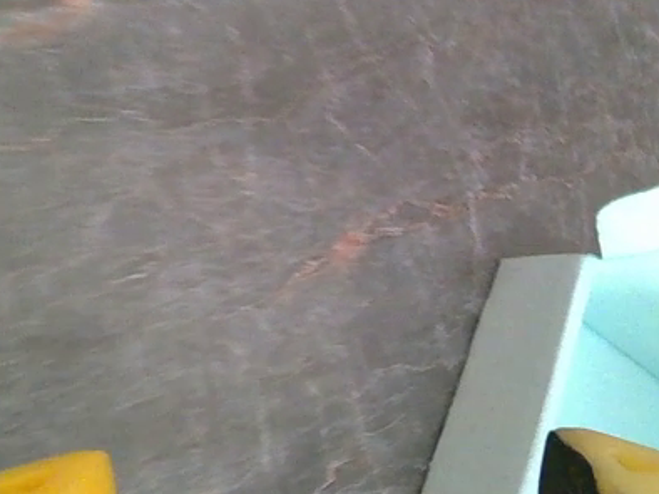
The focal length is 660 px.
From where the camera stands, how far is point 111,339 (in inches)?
7.11

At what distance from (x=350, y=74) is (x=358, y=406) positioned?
114mm

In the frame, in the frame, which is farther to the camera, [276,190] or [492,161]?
[492,161]

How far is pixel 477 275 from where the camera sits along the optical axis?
0.847 ft

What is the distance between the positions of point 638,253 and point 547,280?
0.033m

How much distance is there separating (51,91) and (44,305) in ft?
0.187

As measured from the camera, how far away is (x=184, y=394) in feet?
0.629

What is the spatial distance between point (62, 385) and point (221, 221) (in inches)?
2.51

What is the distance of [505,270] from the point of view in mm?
259

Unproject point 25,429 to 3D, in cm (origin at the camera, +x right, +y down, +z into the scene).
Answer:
(-7.8, 4.7, 16.8)

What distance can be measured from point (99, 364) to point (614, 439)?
0.445ft

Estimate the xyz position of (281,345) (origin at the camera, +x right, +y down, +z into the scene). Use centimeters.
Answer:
(-1.5, 3.1, 21.0)

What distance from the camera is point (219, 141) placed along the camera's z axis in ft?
0.655

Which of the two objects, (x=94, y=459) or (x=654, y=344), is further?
(x=654, y=344)

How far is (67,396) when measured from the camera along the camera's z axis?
17.4 centimetres

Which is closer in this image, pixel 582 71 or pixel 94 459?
pixel 94 459

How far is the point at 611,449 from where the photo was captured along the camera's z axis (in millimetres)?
85

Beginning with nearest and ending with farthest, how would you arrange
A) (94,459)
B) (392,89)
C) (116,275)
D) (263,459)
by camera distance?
1. (94,459)
2. (116,275)
3. (263,459)
4. (392,89)

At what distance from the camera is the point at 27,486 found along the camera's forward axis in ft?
0.257

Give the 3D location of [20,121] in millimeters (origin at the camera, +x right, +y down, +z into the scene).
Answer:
(-81, -33, 169)

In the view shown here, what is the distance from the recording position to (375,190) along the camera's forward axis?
23.2cm

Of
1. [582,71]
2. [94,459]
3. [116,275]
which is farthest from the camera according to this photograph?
[582,71]

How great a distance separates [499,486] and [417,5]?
171mm
